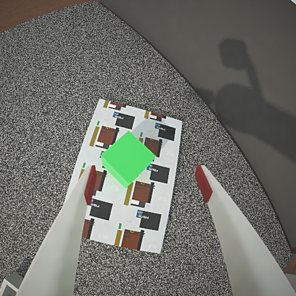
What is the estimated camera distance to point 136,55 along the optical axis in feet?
1.216

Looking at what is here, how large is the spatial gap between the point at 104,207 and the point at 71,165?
0.087 meters

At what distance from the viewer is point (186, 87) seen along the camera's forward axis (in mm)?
366

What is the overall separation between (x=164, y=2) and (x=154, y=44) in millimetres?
129

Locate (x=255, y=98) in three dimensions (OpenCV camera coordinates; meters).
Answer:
(0.199, -0.090, 0.267)

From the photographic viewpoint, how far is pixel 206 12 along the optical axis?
24.1 centimetres

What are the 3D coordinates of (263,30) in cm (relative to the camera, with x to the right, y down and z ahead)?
(18.3, -18.2, 18.3)

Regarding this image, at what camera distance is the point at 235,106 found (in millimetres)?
317

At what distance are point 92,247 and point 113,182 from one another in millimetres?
107

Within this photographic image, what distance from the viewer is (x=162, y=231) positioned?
23.9 centimetres

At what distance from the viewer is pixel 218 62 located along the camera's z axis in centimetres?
29.4

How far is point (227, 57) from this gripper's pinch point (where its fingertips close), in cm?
28.5

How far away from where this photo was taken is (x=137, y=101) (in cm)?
32.4

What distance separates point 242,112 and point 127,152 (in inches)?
9.76

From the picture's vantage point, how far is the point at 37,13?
1.394 m

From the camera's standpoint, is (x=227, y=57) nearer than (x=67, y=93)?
Yes

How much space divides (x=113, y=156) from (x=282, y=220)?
0.426 metres

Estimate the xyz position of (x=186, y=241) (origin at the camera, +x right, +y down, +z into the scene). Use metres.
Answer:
(0.064, 0.153, 0.253)

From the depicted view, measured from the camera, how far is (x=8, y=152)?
0.774 feet

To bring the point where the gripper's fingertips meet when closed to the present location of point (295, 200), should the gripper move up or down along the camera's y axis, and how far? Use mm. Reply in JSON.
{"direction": "down", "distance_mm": 96}

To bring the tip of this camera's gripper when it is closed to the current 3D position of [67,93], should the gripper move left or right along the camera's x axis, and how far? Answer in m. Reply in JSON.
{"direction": "left", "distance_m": 0.155}

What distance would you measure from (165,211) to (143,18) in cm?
46.6
